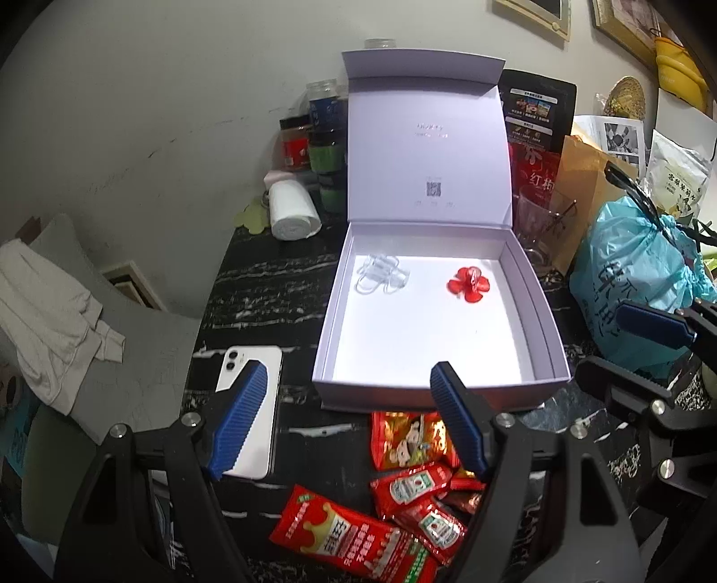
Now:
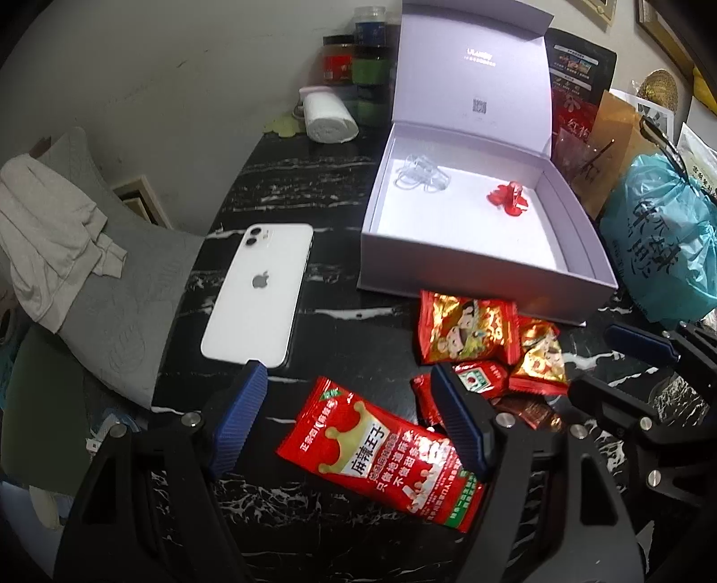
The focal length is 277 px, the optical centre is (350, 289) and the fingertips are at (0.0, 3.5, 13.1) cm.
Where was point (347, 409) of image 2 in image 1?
[318, 509]
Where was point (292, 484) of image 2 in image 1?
[283, 559]
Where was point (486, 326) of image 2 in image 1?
[430, 439]
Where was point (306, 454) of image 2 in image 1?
[290, 540]
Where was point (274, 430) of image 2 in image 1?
[265, 523]
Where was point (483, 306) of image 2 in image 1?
[428, 422]
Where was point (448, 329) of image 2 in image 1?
[398, 442]
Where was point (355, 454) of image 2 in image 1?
[325, 541]
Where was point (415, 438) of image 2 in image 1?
[371, 529]
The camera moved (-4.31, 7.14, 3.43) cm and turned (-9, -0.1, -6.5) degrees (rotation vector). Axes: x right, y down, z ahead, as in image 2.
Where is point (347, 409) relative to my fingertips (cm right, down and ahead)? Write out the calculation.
In image 1: (318, 509)
Lens distortion: too large to triangulate
Depth by eye ~ 16.4 cm
Right of the camera ~ -0.2 cm
Down from the camera ~ 7.6 cm
Offset = (right, down, depth) - fingertips = (-0.2, 7.6, 16.4) - (0.0, 3.5, 13.1) = (-0.2, 4.1, 3.3) cm
Is that point where the fingertips would close? no
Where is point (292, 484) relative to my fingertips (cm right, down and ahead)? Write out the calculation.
In image 1: (283, 559)
Lens distortion: too large to triangulate
Depth by eye ~ 14.2 cm
Right of the camera ~ -3.7 cm
Down from the camera ~ 12.5 cm
Offset = (right, down, depth) - fingertips = (-3.7, 12.5, 14.2) - (0.0, 3.5, 13.1) = (-3.7, 9.0, 1.1) cm
Is that point where the fingertips would close? no
